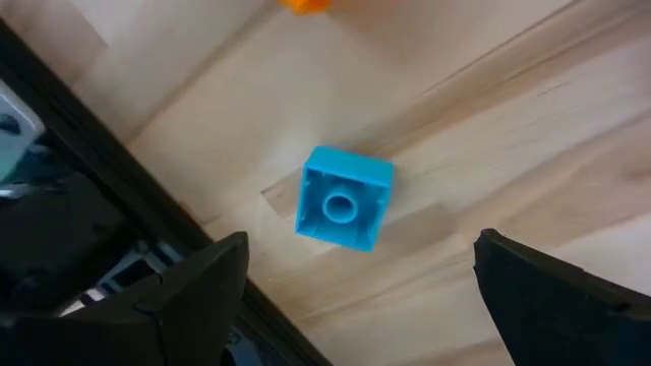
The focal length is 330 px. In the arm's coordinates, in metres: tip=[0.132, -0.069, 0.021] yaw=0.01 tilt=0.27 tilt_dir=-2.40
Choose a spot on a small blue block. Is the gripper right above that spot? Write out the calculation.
Small blue block: at (344, 197)
Going straight down, the gripper lands at: (365, 209)
Gap right in the picture: about -0.008 m
Gap up in the picture: about 0.005 m
Picture right, in the arm's axes = (cos(yaw), sin(yaw)) = (cos(0.01), sin(0.01)) = (1.000, 0.010)
Picture up, in the arm's axes = (-sin(yaw), cos(yaw)) = (-0.010, 1.000)
Move = gap right * picture right + gap up * picture up = -0.008 * (1.000, 0.010) + 0.005 * (-0.010, 1.000) = (-0.008, 0.005) m
New position = tip + move = (0.132, -0.069) + (-0.008, 0.005) = (0.124, -0.064) m
Distance to move = sqrt((-0.008)^2 + 0.005^2) = 0.009 m
Lined up (within 0.02 m)? 0.009 < 0.02, so yes
